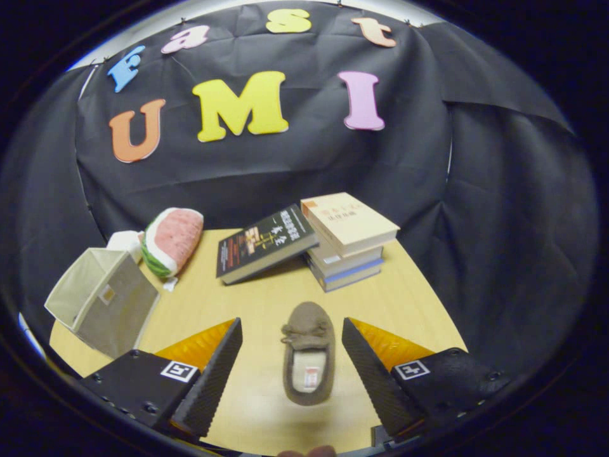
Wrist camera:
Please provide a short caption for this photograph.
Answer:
A gripper reaches towards a shoe on a table that also holds books, a fabric box and a watermelon plush.
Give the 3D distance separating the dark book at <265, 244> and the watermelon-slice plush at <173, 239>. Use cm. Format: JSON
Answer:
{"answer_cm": 26.9}
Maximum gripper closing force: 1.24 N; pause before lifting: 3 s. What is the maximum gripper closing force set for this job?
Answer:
1.24 N
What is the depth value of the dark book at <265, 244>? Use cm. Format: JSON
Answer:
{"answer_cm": 49.3}
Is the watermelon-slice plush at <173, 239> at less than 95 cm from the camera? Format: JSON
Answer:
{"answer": true}
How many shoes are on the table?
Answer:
One
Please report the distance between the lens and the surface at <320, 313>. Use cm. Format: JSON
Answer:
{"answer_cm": 32.6}
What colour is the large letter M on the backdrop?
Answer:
Yellow
